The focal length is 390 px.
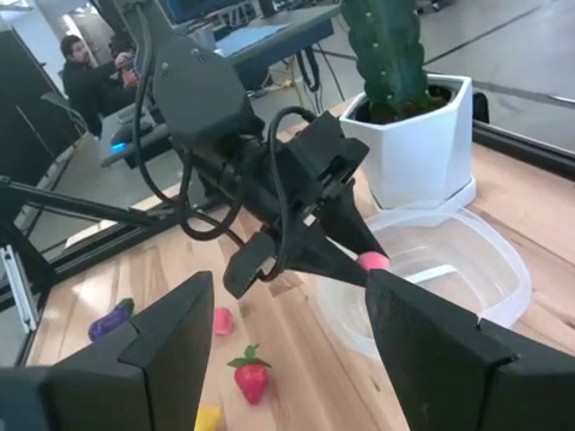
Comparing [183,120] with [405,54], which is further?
[405,54]

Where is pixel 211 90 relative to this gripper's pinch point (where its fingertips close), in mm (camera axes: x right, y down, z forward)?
(-53, -105, 154)

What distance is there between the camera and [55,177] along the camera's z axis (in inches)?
167.20

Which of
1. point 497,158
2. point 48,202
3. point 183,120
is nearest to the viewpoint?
point 183,120

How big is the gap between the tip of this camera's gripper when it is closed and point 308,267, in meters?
0.220

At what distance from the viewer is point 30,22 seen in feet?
13.218

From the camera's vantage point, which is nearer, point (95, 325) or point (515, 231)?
point (515, 231)

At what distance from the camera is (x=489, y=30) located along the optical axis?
3501 millimetres

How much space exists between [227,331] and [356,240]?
0.195m

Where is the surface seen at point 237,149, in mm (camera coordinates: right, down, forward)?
(-41, -54, 315)

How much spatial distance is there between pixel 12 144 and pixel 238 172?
14.105ft

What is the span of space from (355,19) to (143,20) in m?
0.206

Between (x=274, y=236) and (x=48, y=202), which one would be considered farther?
(x=48, y=202)

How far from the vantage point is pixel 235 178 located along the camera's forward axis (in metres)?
0.321

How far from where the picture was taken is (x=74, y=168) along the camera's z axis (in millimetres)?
4362

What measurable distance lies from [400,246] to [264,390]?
0.222 metres

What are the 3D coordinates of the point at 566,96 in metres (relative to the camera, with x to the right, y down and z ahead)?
(1.539, -0.662, 2.292)

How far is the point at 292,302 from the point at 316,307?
0.032 m

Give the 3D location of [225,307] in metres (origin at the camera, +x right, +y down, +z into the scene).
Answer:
(-0.078, 0.114, 0.483)

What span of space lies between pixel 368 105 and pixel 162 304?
458 millimetres

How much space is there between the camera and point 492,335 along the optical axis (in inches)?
2.75

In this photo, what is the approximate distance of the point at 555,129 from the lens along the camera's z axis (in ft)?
6.842

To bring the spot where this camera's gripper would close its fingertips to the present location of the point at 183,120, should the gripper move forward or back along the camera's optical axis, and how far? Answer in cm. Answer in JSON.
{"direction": "forward", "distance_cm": 14.8}

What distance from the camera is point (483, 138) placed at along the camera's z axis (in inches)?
22.66

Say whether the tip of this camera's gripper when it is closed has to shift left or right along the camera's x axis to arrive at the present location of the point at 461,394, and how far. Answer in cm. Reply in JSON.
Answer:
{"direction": "right", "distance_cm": 2.8}

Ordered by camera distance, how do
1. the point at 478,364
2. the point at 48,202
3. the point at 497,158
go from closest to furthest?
the point at 478,364, the point at 497,158, the point at 48,202

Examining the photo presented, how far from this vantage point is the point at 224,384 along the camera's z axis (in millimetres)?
391
